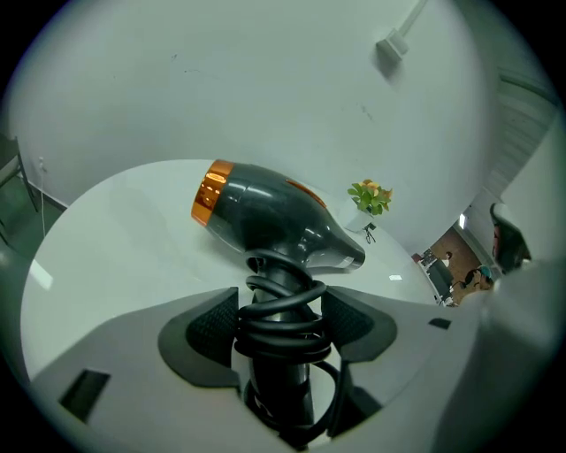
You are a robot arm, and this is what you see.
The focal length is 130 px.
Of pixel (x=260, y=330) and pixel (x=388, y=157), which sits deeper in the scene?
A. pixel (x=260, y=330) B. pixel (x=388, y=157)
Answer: B
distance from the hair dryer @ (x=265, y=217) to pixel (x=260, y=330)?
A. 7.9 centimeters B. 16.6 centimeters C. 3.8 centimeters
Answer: A
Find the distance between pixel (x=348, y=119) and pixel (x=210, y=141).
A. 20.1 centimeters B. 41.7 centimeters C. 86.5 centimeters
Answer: B
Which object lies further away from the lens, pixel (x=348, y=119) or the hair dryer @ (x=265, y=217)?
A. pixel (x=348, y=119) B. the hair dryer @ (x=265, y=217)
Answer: A
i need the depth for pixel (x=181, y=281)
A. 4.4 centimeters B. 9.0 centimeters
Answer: B
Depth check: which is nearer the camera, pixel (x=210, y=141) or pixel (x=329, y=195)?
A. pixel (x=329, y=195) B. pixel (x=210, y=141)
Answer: B
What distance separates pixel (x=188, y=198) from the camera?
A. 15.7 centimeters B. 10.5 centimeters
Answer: A
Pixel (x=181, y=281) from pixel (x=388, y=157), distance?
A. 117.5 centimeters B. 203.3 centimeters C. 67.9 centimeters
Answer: C
